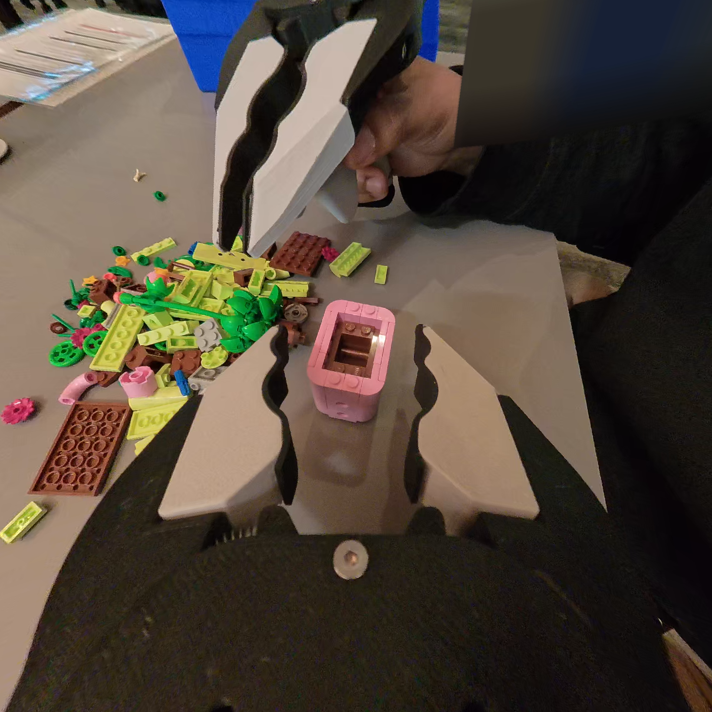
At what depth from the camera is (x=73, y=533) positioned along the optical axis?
14.3 cm

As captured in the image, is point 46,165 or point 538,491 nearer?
point 538,491

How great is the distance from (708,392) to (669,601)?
130 mm

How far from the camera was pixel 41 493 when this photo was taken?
14.7 centimetres

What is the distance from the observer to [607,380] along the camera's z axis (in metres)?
0.20

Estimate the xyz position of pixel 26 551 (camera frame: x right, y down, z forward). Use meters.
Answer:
(-0.153, 0.091, 0.139)

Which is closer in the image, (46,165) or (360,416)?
(360,416)

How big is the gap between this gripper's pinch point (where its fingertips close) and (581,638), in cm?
12.7

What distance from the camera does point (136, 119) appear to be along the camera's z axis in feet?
1.09

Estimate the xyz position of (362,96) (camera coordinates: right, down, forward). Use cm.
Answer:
(0.2, -9.8, 11.3)

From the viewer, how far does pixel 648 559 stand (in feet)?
0.58

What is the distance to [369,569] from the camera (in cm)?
5.0

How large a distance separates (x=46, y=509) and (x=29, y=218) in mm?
247

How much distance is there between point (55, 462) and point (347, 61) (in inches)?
9.01

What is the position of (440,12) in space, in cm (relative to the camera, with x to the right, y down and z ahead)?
(79.7, -322.7, 280.9)

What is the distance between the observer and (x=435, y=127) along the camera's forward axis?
0.17m

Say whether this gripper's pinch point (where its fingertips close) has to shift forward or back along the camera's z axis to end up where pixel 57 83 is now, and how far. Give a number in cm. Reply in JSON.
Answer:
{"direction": "forward", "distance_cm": 21.0}

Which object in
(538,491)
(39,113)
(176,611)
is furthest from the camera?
(39,113)

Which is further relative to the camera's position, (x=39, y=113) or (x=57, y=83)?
(x=57, y=83)

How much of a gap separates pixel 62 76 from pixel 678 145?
0.65 meters

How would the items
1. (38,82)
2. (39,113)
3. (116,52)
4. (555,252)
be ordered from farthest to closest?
(116,52)
(38,82)
(39,113)
(555,252)

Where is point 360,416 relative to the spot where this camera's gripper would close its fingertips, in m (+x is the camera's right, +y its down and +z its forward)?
(0.002, 0.047, 0.007)

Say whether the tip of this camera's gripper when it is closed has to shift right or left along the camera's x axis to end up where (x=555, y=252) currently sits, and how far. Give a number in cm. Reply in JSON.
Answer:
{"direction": "right", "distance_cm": 16.7}

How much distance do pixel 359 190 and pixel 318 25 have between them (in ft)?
0.24

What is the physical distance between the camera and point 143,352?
0.561 ft

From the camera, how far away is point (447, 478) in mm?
67

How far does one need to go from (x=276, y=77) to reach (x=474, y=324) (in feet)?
0.57
